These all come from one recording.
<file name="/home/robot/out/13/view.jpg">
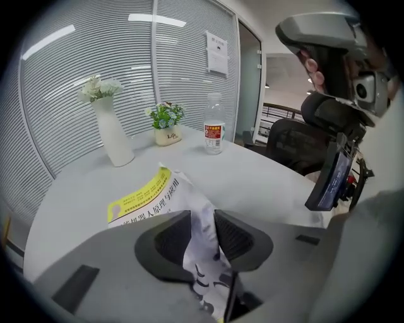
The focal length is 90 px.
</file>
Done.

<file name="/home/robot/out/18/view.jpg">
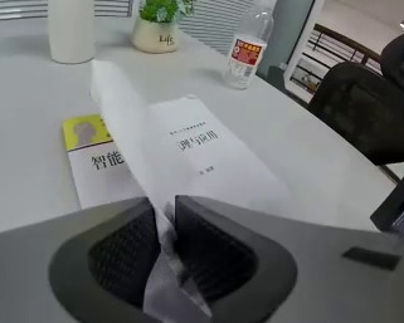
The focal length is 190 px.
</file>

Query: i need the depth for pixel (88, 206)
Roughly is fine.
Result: It's roughly 6 inches from the lens.
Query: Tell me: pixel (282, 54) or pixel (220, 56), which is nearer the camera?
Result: Should be pixel (220, 56).
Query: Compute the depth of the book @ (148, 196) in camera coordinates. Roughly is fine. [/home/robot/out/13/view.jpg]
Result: The depth is 7 inches.
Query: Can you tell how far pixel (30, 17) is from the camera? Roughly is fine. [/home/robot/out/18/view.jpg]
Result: 15 inches from the camera.
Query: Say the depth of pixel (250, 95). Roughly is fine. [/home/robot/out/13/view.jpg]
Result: Close to 64 inches.
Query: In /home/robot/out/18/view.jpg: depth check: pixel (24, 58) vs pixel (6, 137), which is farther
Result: Looks like pixel (24, 58).
